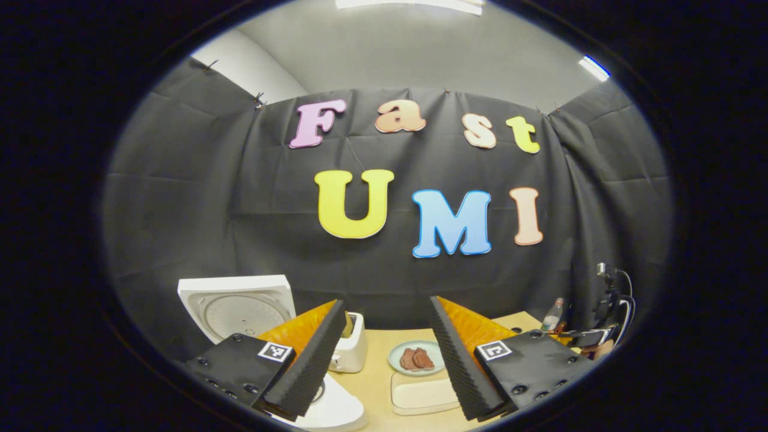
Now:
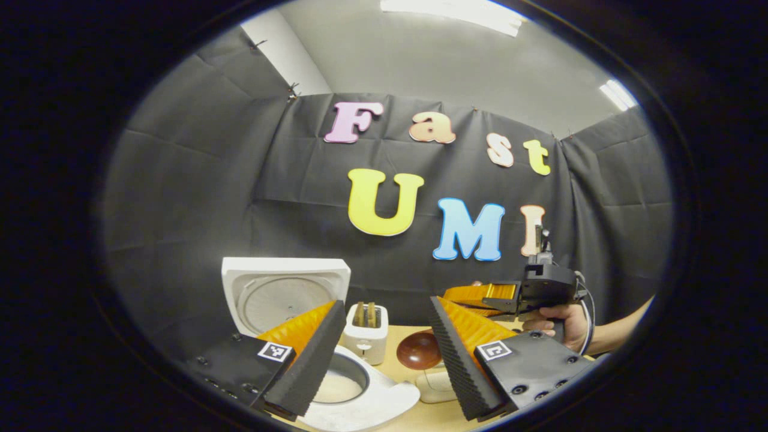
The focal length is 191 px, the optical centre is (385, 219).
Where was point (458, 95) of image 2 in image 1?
[431, 80]
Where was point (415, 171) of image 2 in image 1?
[384, 165]
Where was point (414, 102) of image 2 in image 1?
[380, 93]
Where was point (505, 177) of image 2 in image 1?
[488, 160]
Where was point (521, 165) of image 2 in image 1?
[505, 145]
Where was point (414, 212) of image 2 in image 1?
[387, 210]
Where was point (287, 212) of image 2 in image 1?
[263, 224]
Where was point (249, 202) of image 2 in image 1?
[228, 219]
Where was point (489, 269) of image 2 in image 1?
[479, 263]
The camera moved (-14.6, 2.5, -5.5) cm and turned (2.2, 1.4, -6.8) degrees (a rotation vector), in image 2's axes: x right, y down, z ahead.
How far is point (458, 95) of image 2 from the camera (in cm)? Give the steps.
In image 1: (431, 80)
Lens distortion: too large to triangulate
Depth ~ 186.5 cm
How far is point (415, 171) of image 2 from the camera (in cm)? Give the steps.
In image 1: (384, 165)
Lens distortion: too large to triangulate
Depth ~ 92.7 cm
